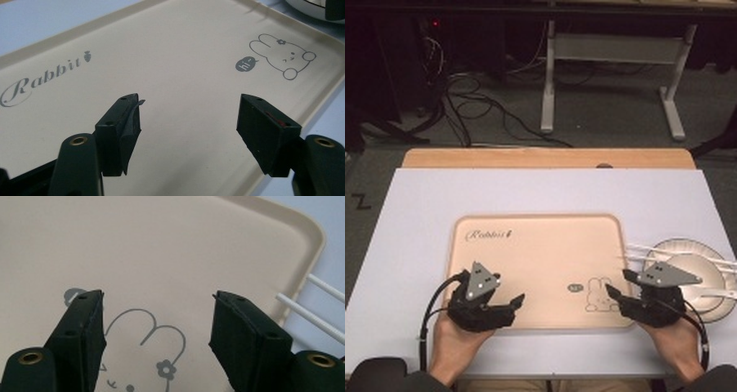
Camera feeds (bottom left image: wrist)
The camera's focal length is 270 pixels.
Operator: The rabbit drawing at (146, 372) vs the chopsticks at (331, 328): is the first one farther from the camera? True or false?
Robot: false
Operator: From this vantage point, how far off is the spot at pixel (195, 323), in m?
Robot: 0.181 m
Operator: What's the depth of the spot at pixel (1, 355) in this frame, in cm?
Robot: 15.0 cm
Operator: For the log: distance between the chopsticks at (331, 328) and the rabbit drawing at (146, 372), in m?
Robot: 0.123 m
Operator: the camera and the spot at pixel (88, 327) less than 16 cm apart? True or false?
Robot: true
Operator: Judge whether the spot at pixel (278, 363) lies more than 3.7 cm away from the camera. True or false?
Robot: true
